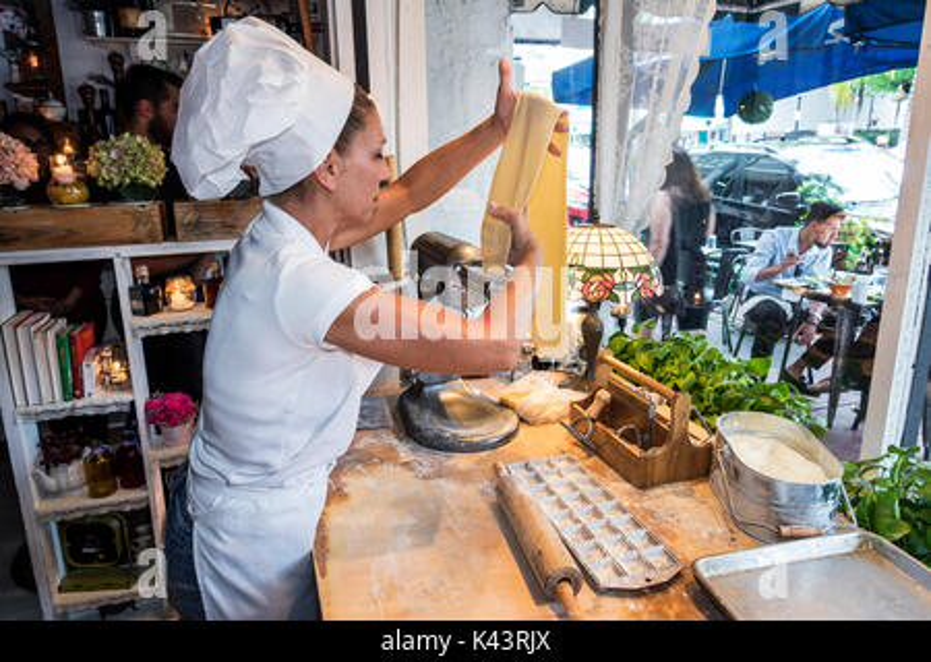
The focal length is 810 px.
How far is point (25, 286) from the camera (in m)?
2.72
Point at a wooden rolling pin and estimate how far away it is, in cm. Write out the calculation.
Pixel: (541, 543)
Endpoints: (497, 462), (582, 619)
Size in the image = √((582 − 497)² + (619 − 462)²) = 179 px
Physical size ≈ 28.3 cm
Depth = focal length × physical size / size in the image = 810 × 28.3 / 179 = 128.1 cm
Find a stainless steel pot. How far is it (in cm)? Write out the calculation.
Pixel: (772, 493)
Endpoints: (718, 433), (834, 528)
Size in the image = √((834 − 718)² + (528 − 433)²) = 150 px
Physical size ≈ 25.6 cm
Depth = focal length × physical size / size in the image = 810 × 25.6 / 150 = 138.2 cm
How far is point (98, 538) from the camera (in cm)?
257.6
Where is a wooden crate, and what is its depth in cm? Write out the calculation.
Pixel: (663, 427)
Endpoints: (596, 377), (704, 476)
Size in the image = √((704 − 596)² + (476 − 377)²) = 147 px
Physical size ≈ 28.9 cm
Depth = focal length × physical size / size in the image = 810 × 28.9 / 147 = 159.2 cm
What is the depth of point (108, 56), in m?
2.73
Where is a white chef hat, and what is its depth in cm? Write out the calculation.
Pixel: (257, 112)
Endpoints: (178, 172), (321, 61)
Size in the image = √((321 − 178)² + (172 − 61)²) = 181 px
Physical size ≈ 28.6 cm
Depth = focal length × physical size / size in the image = 810 × 28.6 / 181 = 128.0 cm
